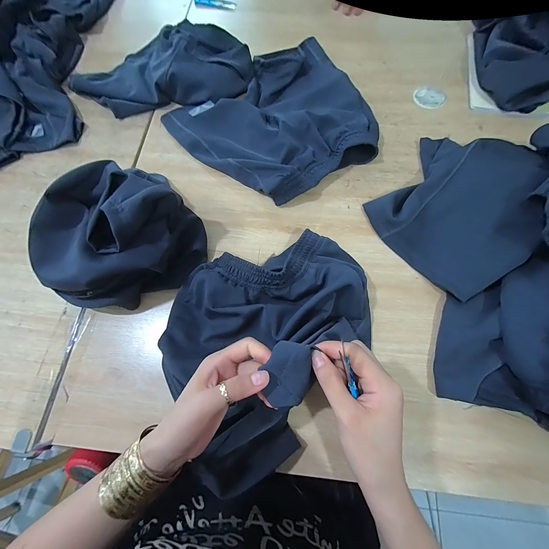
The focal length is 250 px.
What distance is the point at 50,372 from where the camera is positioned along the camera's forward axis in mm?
373

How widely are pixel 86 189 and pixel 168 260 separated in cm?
14.5

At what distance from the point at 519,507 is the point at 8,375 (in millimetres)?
1573

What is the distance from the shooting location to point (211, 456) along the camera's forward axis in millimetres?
266

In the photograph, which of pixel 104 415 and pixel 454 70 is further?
pixel 454 70

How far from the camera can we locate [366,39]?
592mm

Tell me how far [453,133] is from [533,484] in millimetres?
569

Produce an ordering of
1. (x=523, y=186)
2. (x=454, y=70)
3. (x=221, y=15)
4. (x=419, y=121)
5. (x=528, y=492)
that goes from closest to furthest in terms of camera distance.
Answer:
(x=528, y=492) < (x=523, y=186) < (x=419, y=121) < (x=454, y=70) < (x=221, y=15)

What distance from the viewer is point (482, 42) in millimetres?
539

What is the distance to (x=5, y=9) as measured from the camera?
0.529 meters

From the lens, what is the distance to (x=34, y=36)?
53.5 centimetres

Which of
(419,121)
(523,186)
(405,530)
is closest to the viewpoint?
(405,530)

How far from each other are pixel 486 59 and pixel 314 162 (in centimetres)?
41.7

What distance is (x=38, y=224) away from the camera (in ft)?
1.064

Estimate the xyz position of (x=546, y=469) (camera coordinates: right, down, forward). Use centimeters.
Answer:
(33.6, 24.1, 30.6)

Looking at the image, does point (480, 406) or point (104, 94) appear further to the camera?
point (104, 94)

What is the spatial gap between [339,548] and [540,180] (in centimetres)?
55.4

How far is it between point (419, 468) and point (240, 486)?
228 millimetres

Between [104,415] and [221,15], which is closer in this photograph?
[104,415]

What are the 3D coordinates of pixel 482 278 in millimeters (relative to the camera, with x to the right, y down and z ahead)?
(296, 6, 353)

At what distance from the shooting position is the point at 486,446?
0.318m

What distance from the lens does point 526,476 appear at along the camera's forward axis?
0.307 meters

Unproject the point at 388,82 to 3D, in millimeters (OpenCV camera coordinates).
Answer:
(253, -425, 549)
